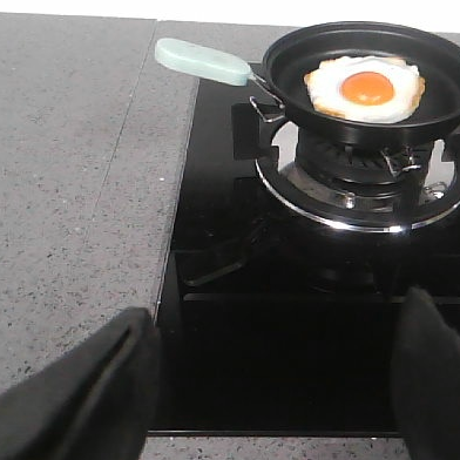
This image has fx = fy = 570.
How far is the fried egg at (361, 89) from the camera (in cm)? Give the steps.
True size ≈ 8.9 cm
Edge pixels: (308, 89), (424, 89)
Apparent size = 424 - 308 = 116 px
Depth = focal length × true size / apparent size = 570 × 8.9 / 116 = 43.7 cm
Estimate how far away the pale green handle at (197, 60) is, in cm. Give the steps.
True size ≈ 6.5 cm
Edge pixels: (155, 49), (252, 75)
Apparent size = √((252 - 155)² + (75 - 49)²) = 100 px
Depth = focal length × true size / apparent size = 570 × 6.5 / 100 = 37.0 cm
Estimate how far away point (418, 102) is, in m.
0.439
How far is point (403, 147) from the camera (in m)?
0.388
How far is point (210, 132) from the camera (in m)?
0.516
